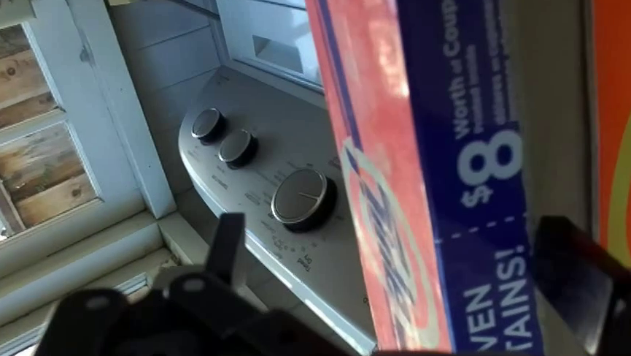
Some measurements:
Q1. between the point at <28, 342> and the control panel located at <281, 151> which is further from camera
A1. point at <28, 342>

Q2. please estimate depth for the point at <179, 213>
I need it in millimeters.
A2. 1019

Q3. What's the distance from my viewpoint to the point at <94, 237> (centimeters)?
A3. 98.4

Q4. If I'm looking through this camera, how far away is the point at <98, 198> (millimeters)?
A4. 986

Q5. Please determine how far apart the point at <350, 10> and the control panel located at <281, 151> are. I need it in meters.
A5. 0.460

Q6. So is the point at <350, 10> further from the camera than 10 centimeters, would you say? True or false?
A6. true

